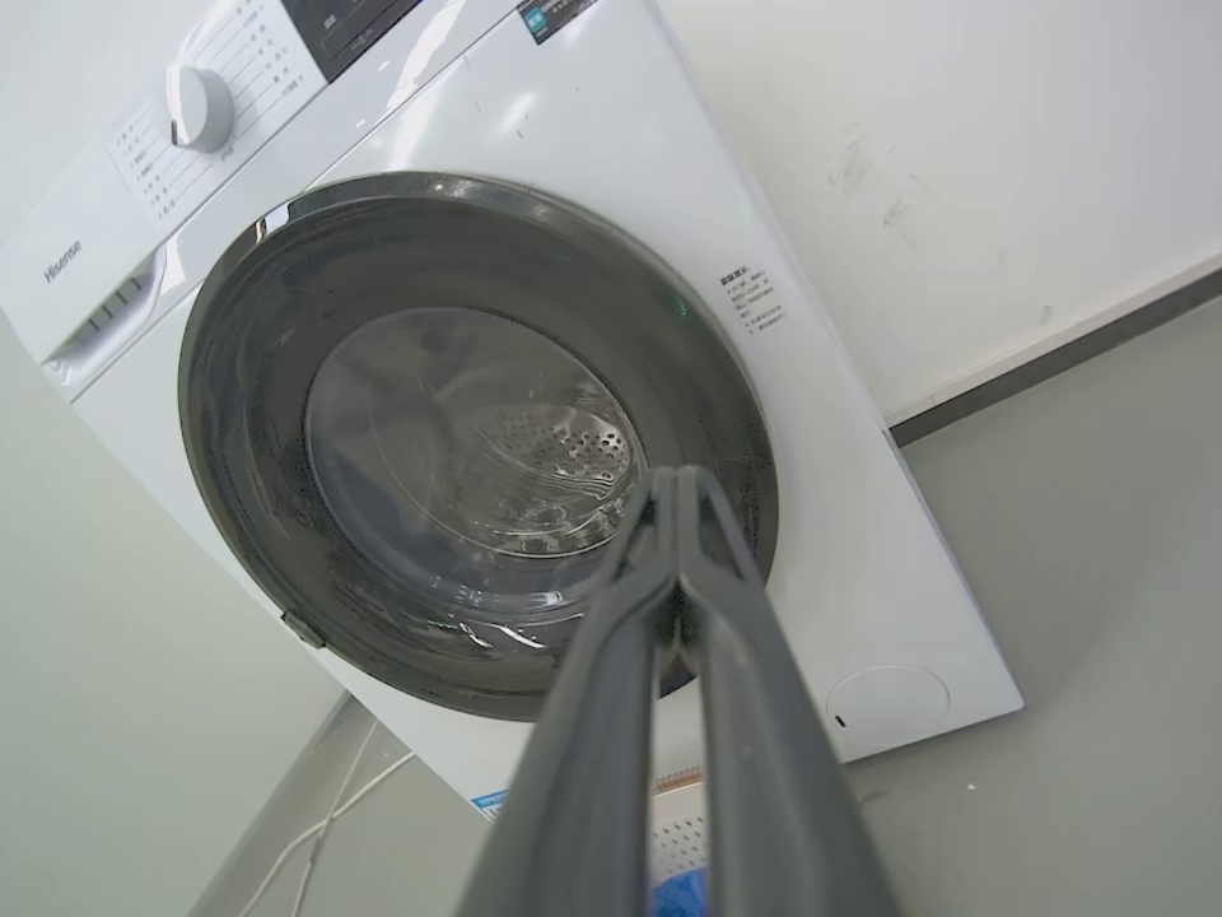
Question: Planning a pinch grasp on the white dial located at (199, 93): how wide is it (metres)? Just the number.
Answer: 0.040

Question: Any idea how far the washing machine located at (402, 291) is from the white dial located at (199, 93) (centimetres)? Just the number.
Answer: 18.6

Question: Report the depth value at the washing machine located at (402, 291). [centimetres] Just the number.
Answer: 43.8

